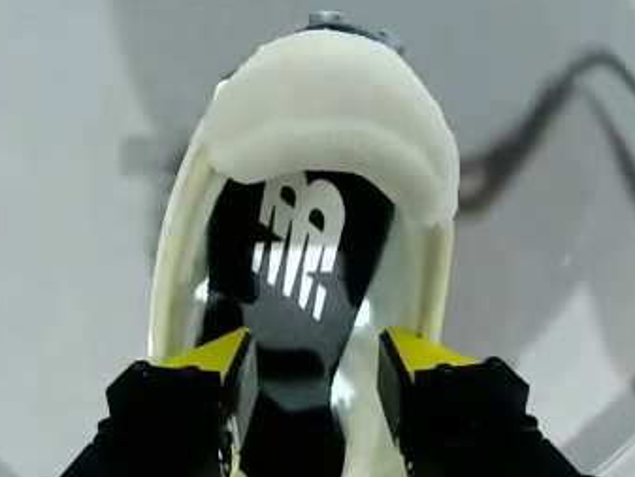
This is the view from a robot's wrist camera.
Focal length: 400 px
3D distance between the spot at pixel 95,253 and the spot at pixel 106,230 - 1.5 centimeters
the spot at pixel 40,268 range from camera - 18.2 centimeters
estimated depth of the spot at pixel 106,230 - 17.8 centimeters
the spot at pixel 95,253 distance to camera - 18.1 centimeters
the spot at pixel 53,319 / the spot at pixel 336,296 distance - 16.8 centimeters
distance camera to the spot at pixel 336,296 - 14.0 centimeters
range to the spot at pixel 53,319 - 19.1 centimeters
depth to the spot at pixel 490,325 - 21.0 centimeters
